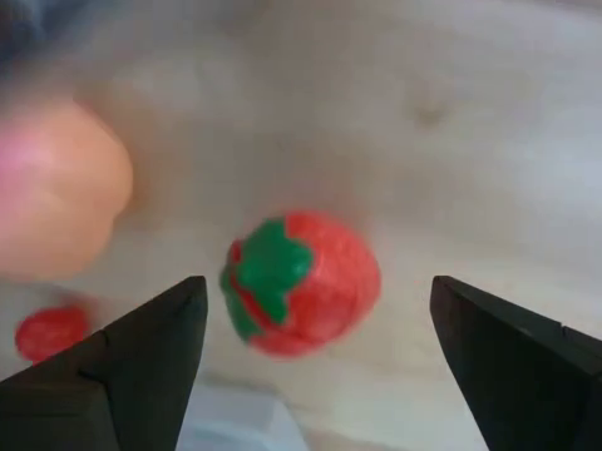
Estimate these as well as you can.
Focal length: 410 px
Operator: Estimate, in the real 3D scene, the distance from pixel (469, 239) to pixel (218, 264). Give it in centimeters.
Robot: 8.9 cm
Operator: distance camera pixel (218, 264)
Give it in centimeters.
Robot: 15.2 cm
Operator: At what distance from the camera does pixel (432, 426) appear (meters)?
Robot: 0.177 m
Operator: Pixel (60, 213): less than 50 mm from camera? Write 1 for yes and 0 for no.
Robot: 0
